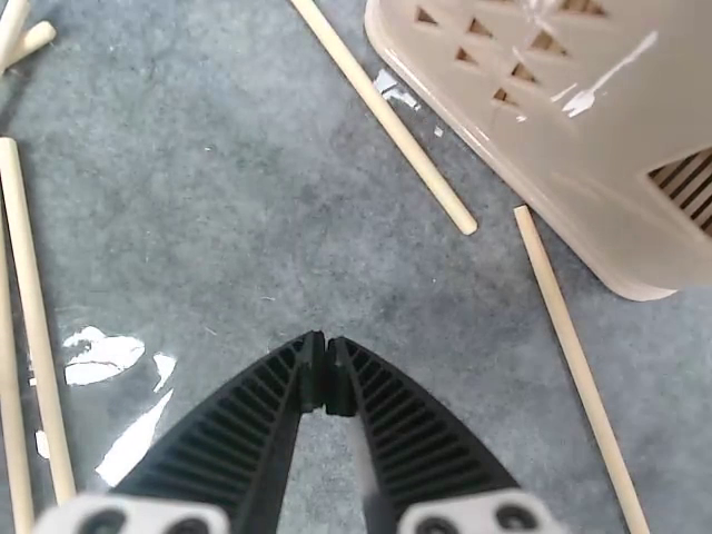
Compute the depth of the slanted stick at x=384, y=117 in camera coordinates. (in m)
Looks like 0.172 metres.

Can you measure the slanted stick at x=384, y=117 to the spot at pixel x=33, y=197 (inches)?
4.8 inches or so.

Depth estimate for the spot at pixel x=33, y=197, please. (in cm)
Depth: 16.9 centimetres.

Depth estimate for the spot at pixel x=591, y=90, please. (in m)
Roughly 0.106 metres from the viewpoint.

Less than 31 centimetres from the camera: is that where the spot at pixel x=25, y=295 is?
yes

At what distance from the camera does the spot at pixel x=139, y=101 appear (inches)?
I'd estimate 6.8 inches.

